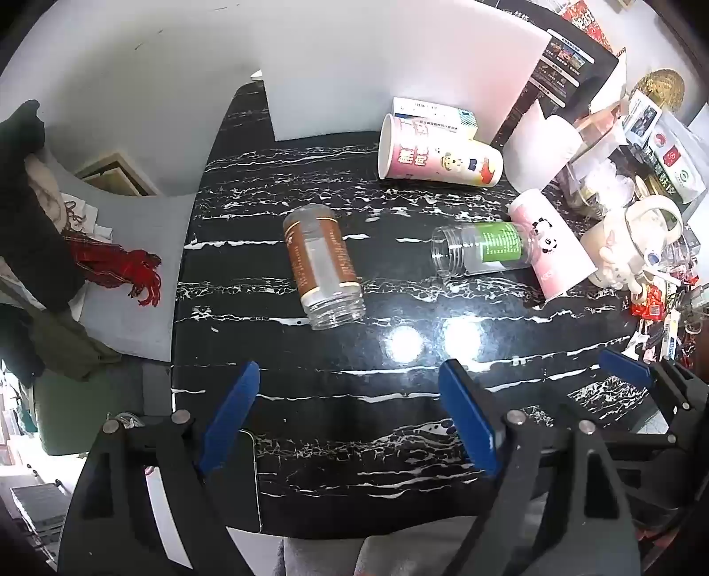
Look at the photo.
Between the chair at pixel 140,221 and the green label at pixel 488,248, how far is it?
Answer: Around 87.7 centimeters, point to point.
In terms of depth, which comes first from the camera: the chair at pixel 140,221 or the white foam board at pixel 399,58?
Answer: The white foam board, it seems.
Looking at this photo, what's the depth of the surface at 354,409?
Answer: 27.0 centimeters, roughly.
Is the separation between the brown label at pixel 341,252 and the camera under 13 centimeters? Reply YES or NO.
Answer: NO
